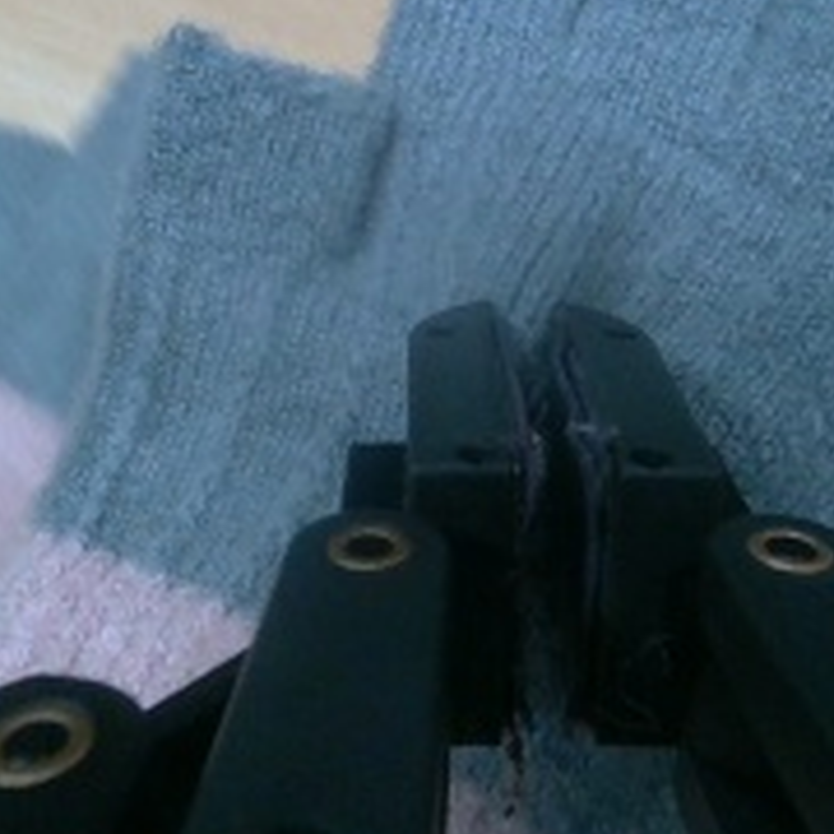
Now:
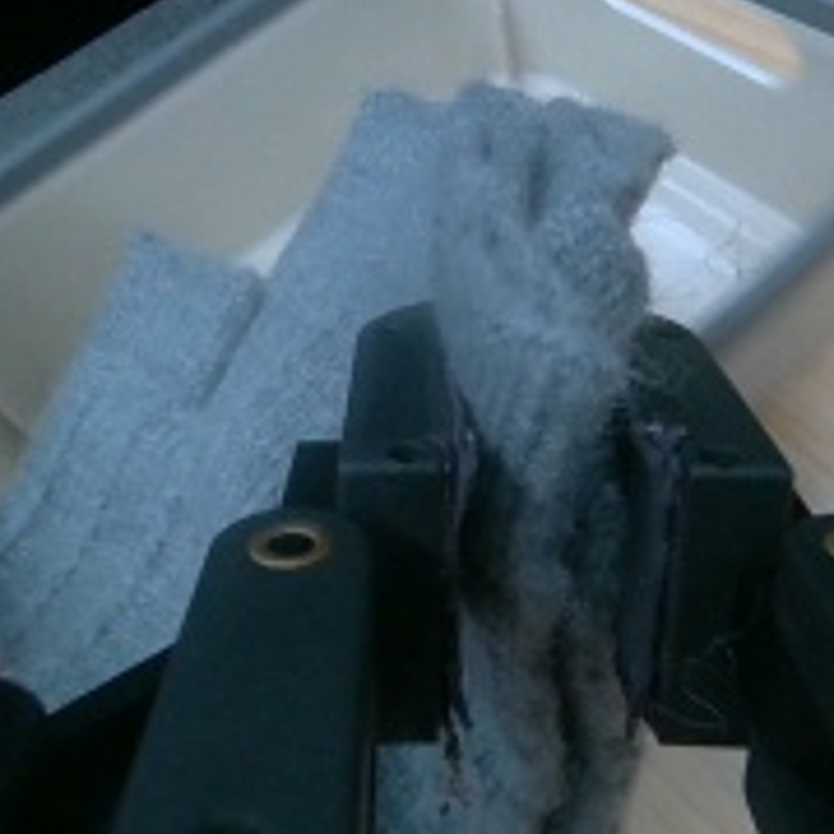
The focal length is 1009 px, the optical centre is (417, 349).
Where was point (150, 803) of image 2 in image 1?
on the gripper
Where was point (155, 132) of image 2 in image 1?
out of view
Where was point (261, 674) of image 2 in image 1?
on the gripper
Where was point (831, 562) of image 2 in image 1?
on the gripper
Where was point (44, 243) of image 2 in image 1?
out of view
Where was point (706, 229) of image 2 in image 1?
out of view
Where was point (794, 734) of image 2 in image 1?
on the gripper
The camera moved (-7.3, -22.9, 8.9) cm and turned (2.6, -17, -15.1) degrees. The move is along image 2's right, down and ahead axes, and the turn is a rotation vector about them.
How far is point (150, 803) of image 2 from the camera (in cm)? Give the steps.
Same point in image 1: it moves with the camera, so can't triangulate
Depth by eye ≈ 5.0 cm
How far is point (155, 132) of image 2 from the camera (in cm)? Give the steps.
Same point in image 1: out of view, so can't triangulate
Depth by eye ≈ 31.9 cm
